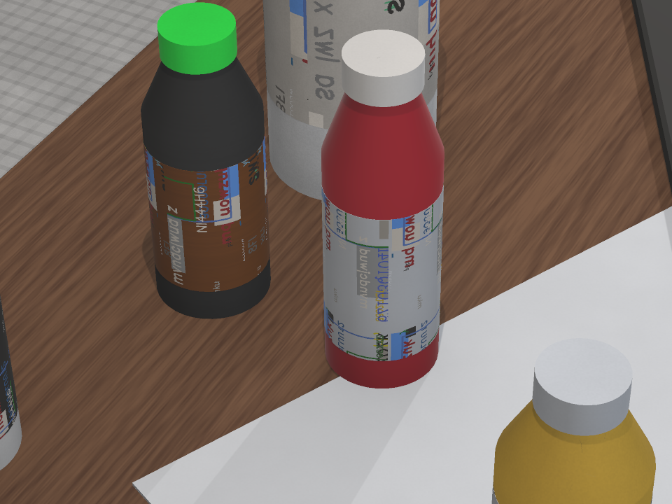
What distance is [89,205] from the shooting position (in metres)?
0.877

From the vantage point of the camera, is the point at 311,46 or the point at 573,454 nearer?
the point at 573,454

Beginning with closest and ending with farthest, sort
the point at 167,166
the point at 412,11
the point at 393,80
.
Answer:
the point at 393,80 < the point at 167,166 < the point at 412,11

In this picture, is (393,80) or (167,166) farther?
(167,166)

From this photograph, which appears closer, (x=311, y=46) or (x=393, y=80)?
(x=393, y=80)

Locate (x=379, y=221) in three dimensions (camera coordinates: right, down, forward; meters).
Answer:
(0.016, -0.011, 0.728)

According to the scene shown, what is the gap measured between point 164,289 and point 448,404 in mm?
131

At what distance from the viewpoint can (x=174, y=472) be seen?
29.51 inches

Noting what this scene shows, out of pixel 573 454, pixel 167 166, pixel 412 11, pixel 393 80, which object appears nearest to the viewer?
pixel 573 454

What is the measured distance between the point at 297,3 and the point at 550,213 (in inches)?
5.87

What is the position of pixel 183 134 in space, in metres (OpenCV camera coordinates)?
(-0.059, -0.045, 0.760)

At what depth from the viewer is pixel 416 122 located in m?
0.715

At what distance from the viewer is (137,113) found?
3.049 feet

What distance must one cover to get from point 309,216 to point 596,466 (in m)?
0.287

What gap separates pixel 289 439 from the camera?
0.762 metres

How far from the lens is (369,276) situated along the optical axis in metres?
0.746

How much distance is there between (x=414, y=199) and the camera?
0.726 m

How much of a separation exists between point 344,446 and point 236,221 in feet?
0.332

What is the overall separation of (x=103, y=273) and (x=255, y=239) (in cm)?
7.8

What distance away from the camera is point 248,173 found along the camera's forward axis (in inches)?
30.69

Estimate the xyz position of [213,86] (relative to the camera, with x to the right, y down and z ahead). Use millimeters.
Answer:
(-47, -63, 755)

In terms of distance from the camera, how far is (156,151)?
77.2cm

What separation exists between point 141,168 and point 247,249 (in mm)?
115
